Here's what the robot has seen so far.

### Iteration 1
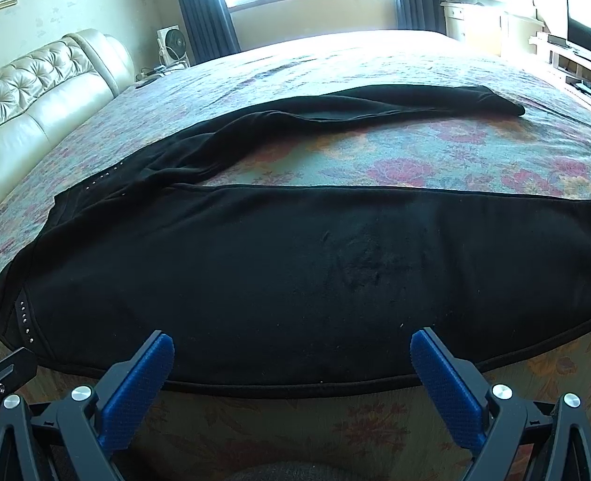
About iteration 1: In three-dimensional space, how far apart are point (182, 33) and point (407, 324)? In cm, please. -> 303.4 centimeters
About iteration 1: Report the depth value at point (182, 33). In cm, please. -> 209.0 centimeters

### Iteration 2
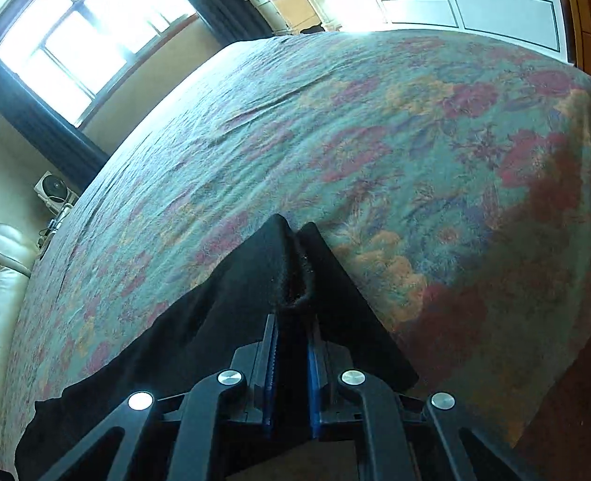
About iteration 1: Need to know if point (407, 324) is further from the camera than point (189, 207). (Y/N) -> N

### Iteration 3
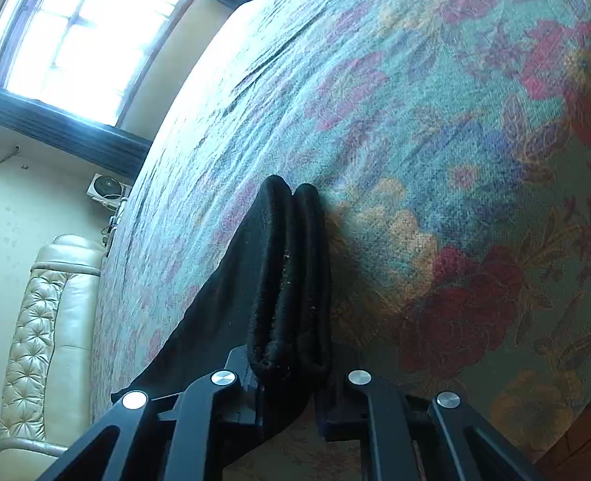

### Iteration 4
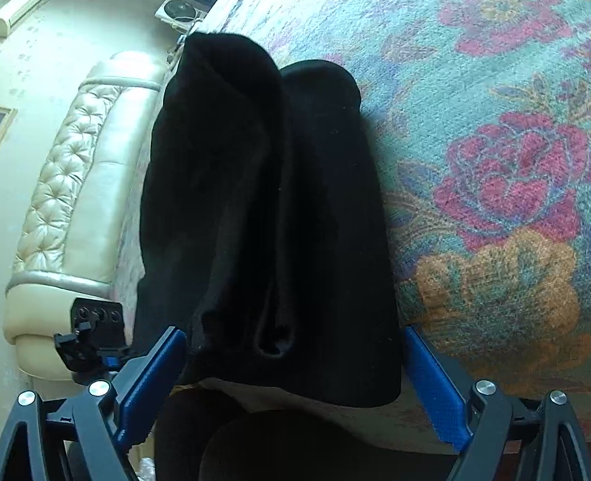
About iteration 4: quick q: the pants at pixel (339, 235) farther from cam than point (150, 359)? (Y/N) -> Y
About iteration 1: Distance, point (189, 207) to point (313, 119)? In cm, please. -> 19.3 centimeters
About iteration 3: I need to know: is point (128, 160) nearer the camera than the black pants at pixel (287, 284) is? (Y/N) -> N
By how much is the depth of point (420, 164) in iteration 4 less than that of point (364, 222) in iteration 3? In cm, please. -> 2.9 centimeters
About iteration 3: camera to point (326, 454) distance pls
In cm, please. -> 13.7 centimeters
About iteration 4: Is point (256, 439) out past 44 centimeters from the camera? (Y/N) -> N
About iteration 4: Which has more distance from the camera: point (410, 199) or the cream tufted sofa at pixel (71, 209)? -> the cream tufted sofa at pixel (71, 209)
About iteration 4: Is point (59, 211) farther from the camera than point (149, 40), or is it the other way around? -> point (149, 40)
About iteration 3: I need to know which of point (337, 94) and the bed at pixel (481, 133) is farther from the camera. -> point (337, 94)
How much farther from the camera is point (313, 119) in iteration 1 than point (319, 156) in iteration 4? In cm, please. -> 23.9 centimeters
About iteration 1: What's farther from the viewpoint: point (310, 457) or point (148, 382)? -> point (310, 457)
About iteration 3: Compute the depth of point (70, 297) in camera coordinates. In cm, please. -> 140.4 centimeters
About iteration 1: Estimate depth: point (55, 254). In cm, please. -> 28.3 centimeters
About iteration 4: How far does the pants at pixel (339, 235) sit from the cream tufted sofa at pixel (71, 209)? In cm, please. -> 144.7 centimeters
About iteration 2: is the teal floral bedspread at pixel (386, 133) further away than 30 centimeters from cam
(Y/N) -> N
